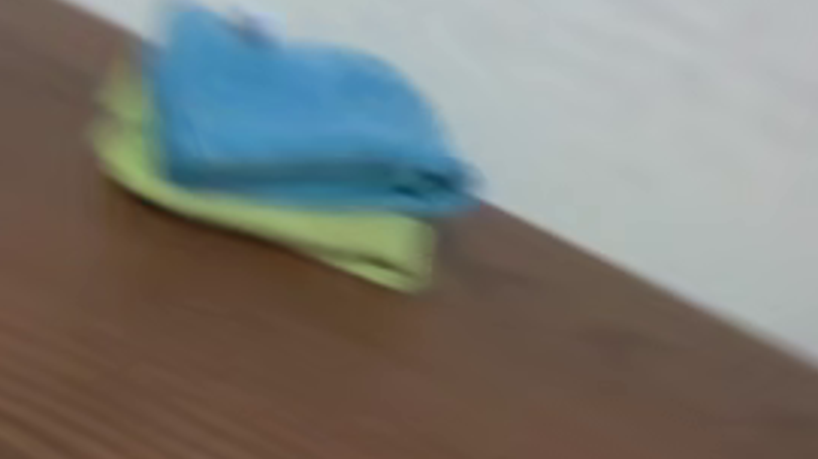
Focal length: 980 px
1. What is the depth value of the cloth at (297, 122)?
It's 18.2in away.
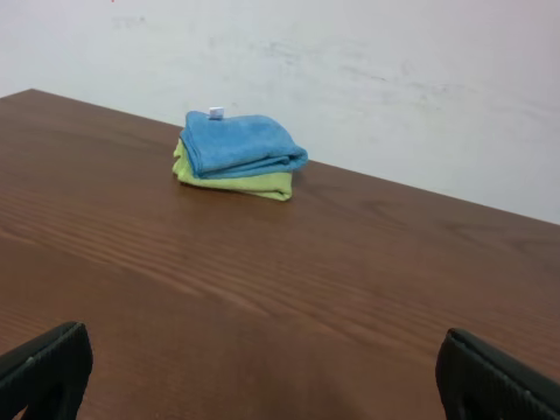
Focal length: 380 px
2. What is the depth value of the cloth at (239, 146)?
It's 19.1in away.
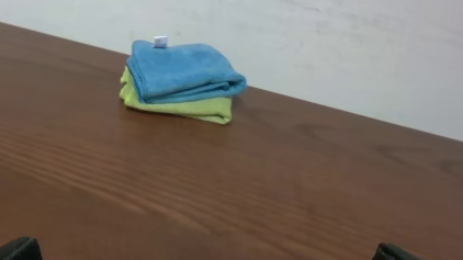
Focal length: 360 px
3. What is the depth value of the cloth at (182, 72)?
It's 19.2in away.
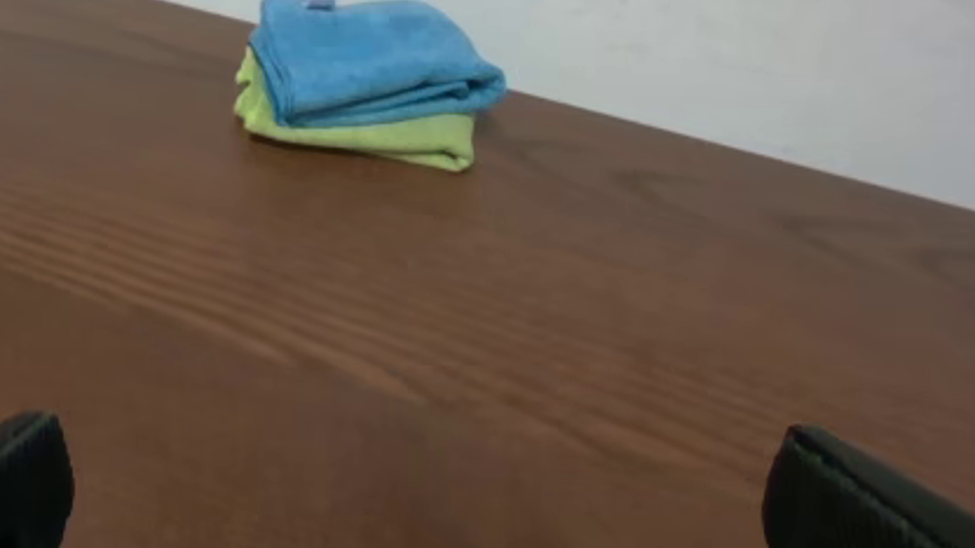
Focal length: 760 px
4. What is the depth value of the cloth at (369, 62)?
It's 19.2in away.
